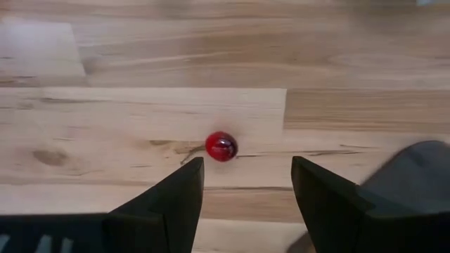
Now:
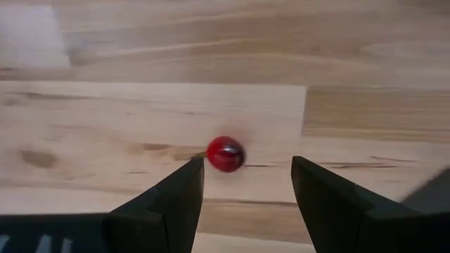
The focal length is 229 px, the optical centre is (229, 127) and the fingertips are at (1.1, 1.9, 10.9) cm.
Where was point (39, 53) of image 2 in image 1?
[55, 63]
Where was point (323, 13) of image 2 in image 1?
[297, 31]
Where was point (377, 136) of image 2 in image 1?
[345, 128]
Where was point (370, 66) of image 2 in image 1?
[336, 72]
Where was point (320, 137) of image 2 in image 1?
[299, 130]
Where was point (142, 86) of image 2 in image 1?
[147, 90]
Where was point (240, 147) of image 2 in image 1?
[233, 140]
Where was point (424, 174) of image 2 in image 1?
[383, 158]
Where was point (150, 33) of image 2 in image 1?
[154, 46]
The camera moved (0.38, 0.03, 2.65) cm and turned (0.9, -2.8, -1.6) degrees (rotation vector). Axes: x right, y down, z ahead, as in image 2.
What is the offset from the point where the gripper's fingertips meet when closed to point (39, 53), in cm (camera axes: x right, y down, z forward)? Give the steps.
In image 1: (55, 63)
Lens distortion: small
Corrected for the turn = (55, 63) rotated by (-0.9, 2.8, 1.6) degrees = (74, 65)
Shift in x = 74 - 39 = 35 px
Pixels from centre = 74 - 229 = -155 px
Depth = (focal length * move right - pixels from centre * move ahead) / shift = (229 * 0.38 - (-155) * 2.65) / 35 = (87.02 - (-410.75)) / 35 = 497.77 / 35 = 14.2 cm
Right of the camera ~ -12.0 cm
Down from the camera ~ -4.7 cm
From the fingertips = (right, down, depth) - fingertips = (-12.0, -4.7, 14.2) - (1.1, 1.9, 10.9) = (-13.1, -6.6, 3.3) cm
Between the fingers? no
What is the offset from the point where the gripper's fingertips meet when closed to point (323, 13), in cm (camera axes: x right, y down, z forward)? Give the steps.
In image 1: (297, 31)
Lens distortion: small
Corrected for the turn = (297, 31) rotated by (-0.9, 2.8, 1.6) degrees = (312, 36)
Shift in y = 36 - 13 = 23 px
Pixels from centre = 36 - 127 = -91 px
Depth = (focal length * move down - pixels from centre * move ahead) / shift = (229 * 0.03 - (-91) * 2.65) / 23 = (6.87 - (-241.15)) / 23 = 248.02 / 23 = 10.8 cm
Right of the camera = (x - centre x) * depth / focal length = (323 - 229) * 10.8 / 229 = 4.4 cm
Down from the camera = (y - centre y) * depth / focal length = (13 - 127) * 10.8 / 229 = -5.4 cm
From the fingertips = (right, down, depth) - fingertips = (4.4, -5.4, 10.8) - (1.1, 1.9, 10.9) = (3.3, -7.3, -0.1) cm
Between the fingers? no
